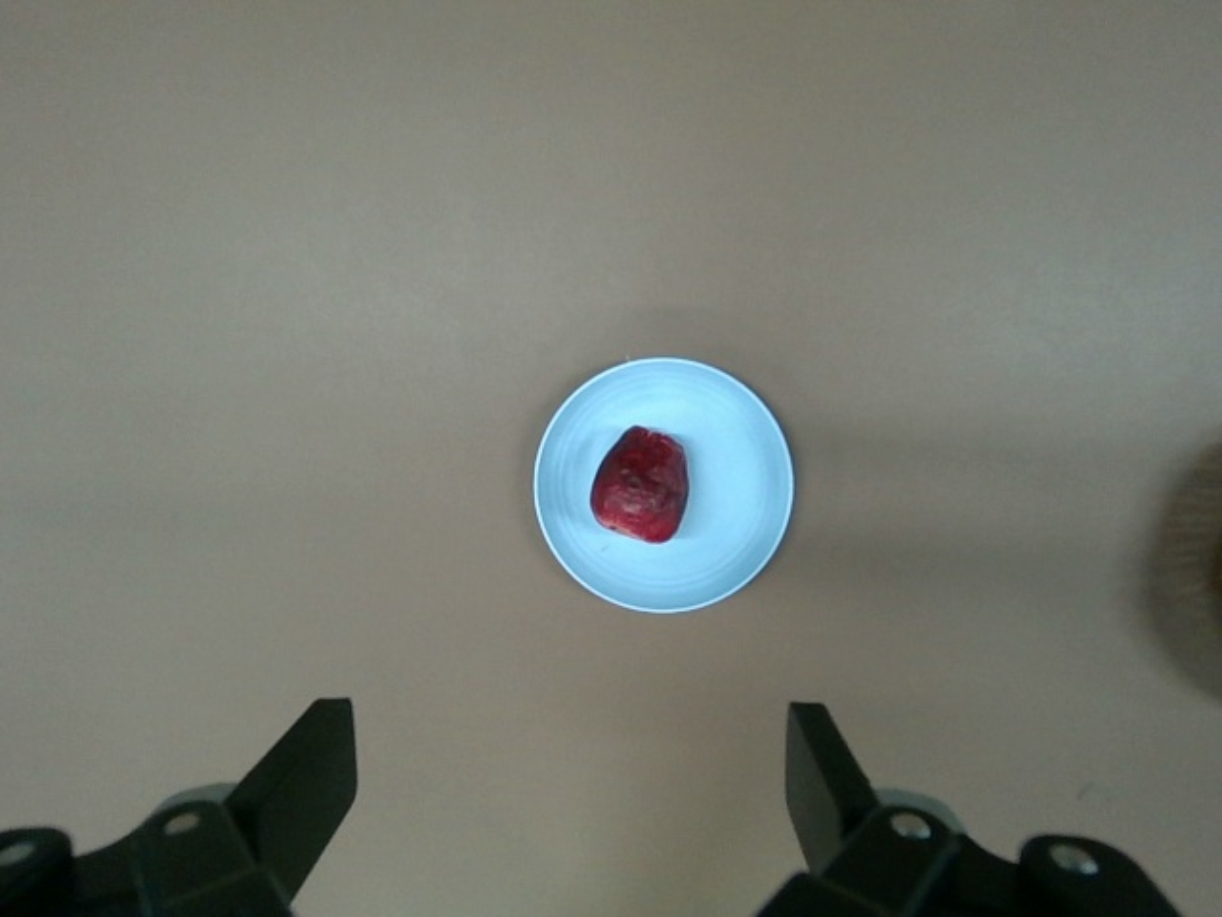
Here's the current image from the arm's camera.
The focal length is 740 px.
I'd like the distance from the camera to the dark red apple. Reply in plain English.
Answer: The camera is separated from the dark red apple by 508 mm.
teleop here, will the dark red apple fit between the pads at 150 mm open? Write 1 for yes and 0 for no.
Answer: 1
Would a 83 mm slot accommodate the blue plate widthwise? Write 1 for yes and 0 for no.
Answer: 0
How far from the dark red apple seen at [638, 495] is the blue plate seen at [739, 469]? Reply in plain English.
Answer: The real-world distance between the blue plate seen at [739, 469] and the dark red apple seen at [638, 495] is approximately 110 mm.
